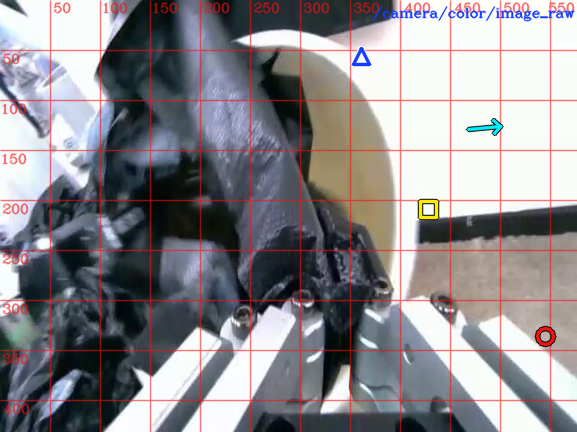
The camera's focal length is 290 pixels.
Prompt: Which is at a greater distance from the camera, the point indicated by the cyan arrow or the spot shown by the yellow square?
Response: For the point indicated by the cyan arrow versus the spot shown by the yellow square, the deeper object is the spot shown by the yellow square.

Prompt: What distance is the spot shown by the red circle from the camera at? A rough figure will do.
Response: Measured from the camera, the spot shown by the red circle is 49 cm away.

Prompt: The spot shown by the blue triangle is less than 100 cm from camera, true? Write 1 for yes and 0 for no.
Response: 1

